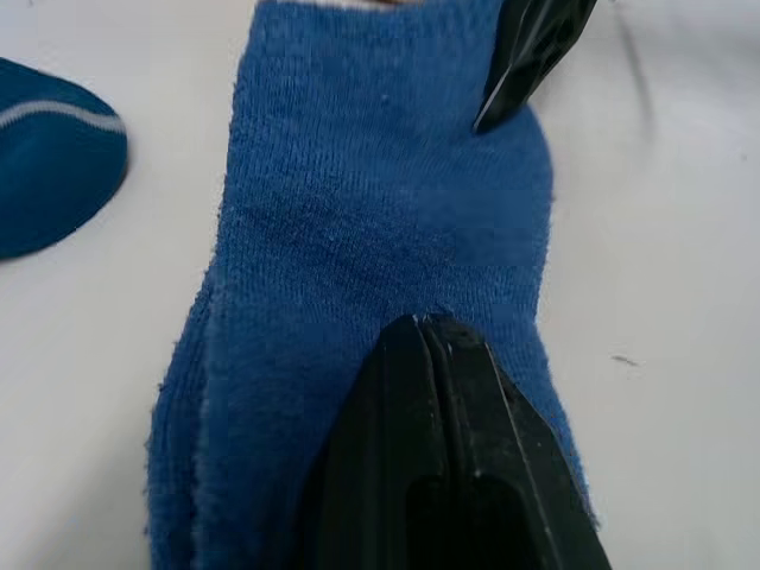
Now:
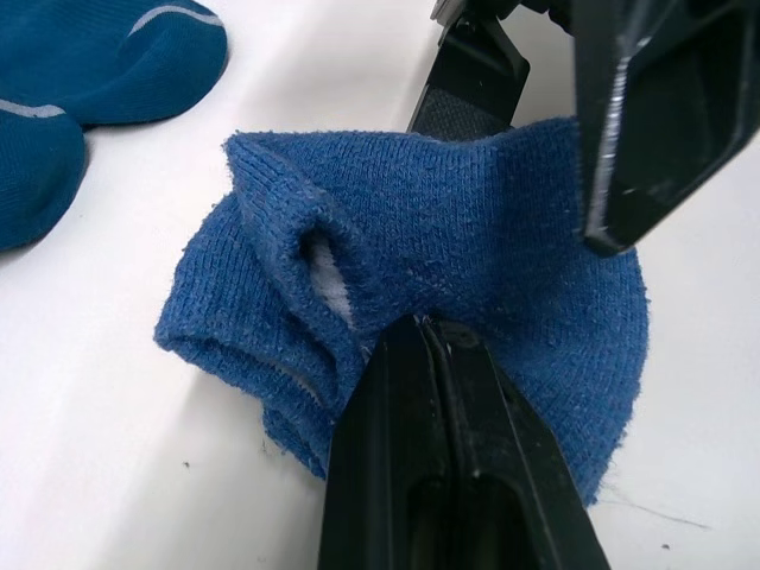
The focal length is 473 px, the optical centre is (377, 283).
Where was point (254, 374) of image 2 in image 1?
moved
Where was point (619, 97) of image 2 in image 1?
moved
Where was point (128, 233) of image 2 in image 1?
out of view
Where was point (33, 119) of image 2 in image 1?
out of view
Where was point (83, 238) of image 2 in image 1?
out of view
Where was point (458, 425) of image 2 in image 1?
on the gripper
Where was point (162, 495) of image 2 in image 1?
out of view
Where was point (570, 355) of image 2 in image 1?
moved
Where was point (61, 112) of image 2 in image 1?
out of view
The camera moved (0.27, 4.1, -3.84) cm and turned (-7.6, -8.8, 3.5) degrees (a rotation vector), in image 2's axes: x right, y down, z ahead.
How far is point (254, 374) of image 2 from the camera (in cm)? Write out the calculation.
Same point in image 1: it moved, so can't triangulate
Depth: about 8.4 cm
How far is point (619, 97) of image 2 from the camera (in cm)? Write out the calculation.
Same point in image 1: it moved, so can't triangulate
Depth: about 5.1 cm
